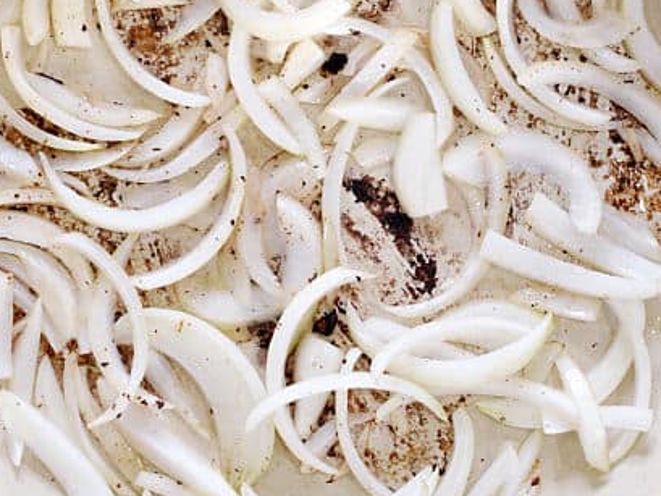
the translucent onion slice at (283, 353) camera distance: 0.599 meters.
